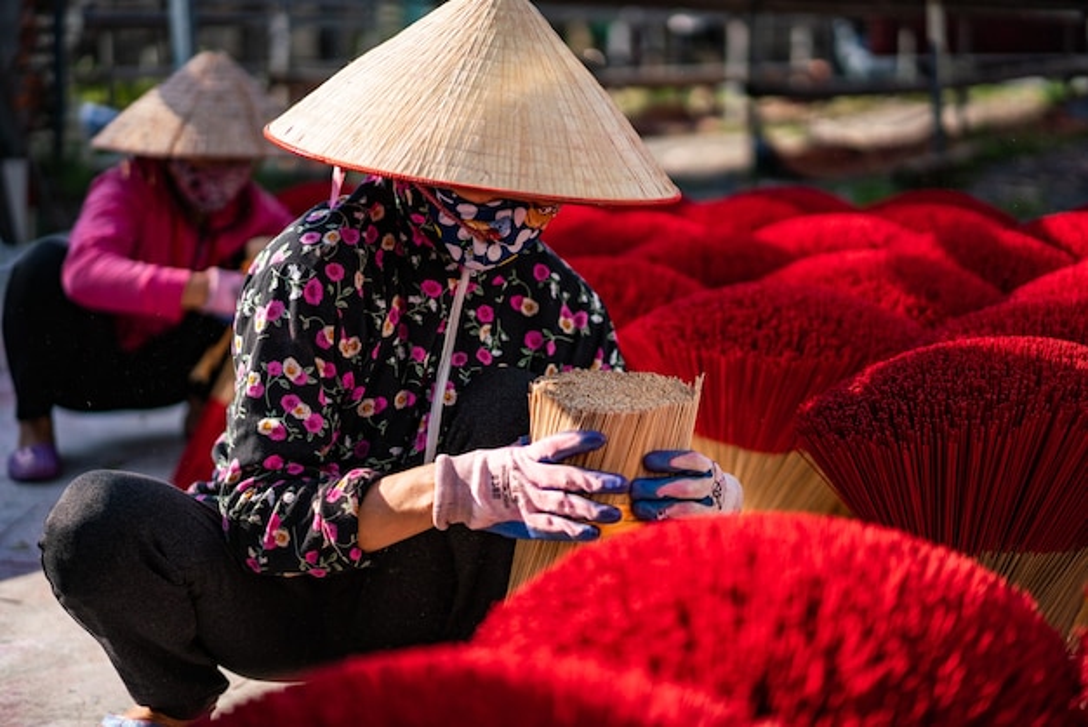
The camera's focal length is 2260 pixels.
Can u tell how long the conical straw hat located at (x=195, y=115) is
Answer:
0.4 m
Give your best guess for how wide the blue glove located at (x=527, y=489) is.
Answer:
0.1 m
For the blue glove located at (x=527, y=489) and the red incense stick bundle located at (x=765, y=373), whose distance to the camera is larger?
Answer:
The red incense stick bundle
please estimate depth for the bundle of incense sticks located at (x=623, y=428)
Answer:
2.4 m
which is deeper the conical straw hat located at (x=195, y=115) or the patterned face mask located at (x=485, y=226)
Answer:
The conical straw hat
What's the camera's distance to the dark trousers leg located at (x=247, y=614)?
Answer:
2.8 m
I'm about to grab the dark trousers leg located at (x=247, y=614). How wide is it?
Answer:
0.2 m
